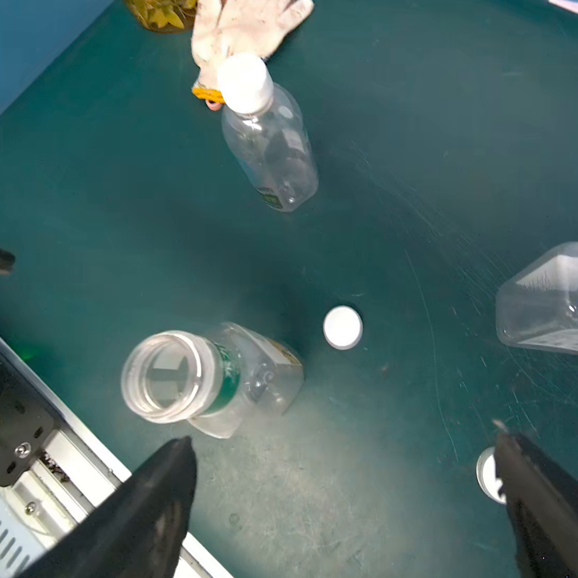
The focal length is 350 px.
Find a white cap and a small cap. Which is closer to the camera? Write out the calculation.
White cap: at (242, 74), depth ~ 26.9 cm
Small cap: at (344, 326), depth ~ 36.4 cm
Compare the depths: 26.9 < 36.4
Answer: white cap
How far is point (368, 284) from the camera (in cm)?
38.4
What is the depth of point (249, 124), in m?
0.29
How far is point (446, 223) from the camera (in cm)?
39.9
